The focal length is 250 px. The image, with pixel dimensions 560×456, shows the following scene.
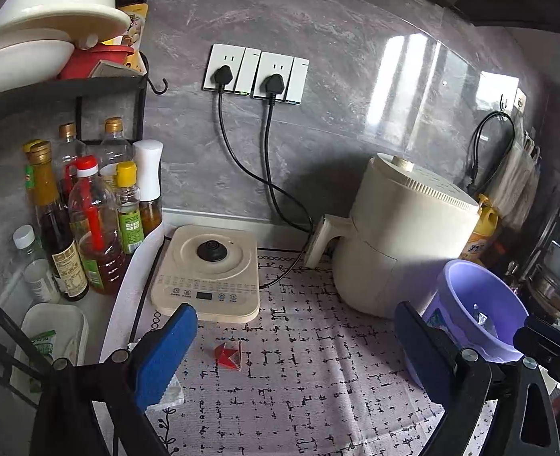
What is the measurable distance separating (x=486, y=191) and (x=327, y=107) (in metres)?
0.535

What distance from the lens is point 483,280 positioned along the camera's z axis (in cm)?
31.8

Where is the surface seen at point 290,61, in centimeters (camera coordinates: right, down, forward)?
(1.4, -29.4, 36.5)

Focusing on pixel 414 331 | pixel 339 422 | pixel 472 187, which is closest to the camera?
pixel 414 331

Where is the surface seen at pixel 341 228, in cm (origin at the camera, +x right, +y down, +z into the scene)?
(11.0, 0.0, 43.0)

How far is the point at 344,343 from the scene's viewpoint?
35.5cm

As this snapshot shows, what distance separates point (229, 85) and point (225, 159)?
0.472ft

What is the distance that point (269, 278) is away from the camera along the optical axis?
1.507 feet

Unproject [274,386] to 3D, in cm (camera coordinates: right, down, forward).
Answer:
(-0.9, 20.7, 27.8)

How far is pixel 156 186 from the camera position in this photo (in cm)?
41.2

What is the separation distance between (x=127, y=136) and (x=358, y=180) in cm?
49.1

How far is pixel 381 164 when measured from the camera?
36.0 centimetres

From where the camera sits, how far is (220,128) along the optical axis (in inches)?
16.74

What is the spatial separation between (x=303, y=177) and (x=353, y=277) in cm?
22.6

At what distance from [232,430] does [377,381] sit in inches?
8.69

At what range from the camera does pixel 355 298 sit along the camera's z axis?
0.404m

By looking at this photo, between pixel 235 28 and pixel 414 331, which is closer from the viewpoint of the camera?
pixel 414 331

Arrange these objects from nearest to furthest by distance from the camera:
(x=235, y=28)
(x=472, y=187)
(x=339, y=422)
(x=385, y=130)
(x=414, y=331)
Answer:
(x=414, y=331) → (x=339, y=422) → (x=235, y=28) → (x=385, y=130) → (x=472, y=187)

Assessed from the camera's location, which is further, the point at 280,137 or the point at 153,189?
the point at 280,137

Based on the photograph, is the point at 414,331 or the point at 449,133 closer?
the point at 414,331

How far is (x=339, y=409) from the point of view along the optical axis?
25.2 cm

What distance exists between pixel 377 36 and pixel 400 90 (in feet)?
0.410

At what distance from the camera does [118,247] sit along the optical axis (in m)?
0.328
